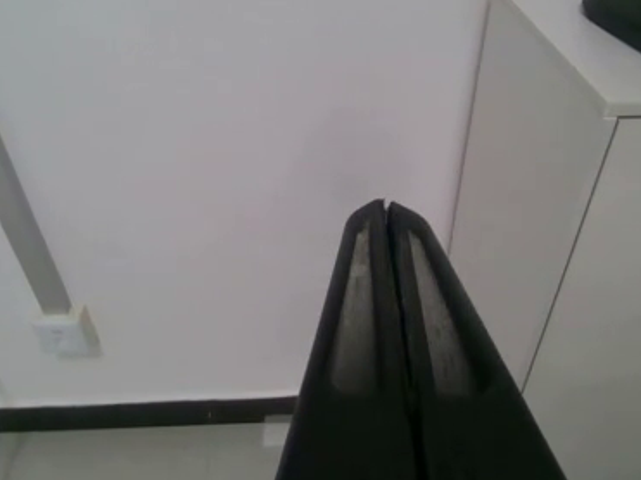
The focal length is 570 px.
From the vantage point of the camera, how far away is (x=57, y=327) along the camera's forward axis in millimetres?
725

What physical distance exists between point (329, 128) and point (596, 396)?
0.363 metres

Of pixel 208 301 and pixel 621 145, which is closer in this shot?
pixel 621 145

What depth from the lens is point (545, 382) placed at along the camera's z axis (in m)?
0.461

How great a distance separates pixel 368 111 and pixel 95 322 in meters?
0.457

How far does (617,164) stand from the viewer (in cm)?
32.2

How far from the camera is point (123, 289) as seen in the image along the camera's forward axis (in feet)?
2.363

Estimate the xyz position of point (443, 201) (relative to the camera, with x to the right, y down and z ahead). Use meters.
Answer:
(0.142, -0.045, 0.649)

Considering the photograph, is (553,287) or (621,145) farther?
(553,287)

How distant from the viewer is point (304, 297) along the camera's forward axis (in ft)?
2.431

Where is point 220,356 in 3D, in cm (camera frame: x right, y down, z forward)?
(-14.3, 16.6, 81.0)

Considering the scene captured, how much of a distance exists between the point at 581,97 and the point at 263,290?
1.573 feet

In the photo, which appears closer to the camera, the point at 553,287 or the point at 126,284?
the point at 553,287

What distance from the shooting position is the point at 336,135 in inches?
23.51

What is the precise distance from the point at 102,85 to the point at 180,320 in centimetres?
32.9

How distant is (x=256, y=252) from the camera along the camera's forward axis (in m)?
0.690

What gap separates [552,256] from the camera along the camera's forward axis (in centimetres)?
39.6

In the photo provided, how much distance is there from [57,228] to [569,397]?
569mm

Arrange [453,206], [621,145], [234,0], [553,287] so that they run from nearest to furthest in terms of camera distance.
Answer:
[621,145]
[553,287]
[234,0]
[453,206]

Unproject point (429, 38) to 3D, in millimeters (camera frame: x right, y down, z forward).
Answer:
(104, -193, 537)

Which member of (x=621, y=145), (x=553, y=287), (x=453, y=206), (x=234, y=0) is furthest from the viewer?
(x=453, y=206)

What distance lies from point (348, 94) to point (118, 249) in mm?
331

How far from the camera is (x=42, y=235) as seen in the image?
2.175 ft
